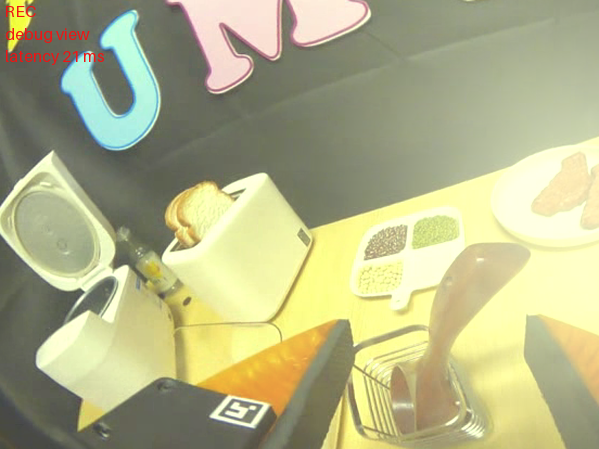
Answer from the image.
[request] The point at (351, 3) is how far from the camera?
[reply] about 48.2 cm
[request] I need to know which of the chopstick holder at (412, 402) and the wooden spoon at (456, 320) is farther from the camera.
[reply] the chopstick holder
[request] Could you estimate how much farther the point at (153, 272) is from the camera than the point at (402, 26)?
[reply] about 24.6 cm
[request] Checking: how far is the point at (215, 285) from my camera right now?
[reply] about 46.5 cm
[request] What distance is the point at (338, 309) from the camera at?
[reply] about 44.2 cm
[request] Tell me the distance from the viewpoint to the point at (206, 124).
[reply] about 69.0 cm
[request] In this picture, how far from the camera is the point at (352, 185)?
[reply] about 69.4 cm
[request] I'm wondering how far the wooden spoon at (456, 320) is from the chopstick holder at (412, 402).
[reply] about 9.2 cm
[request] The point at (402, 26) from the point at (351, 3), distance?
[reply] about 10.3 cm
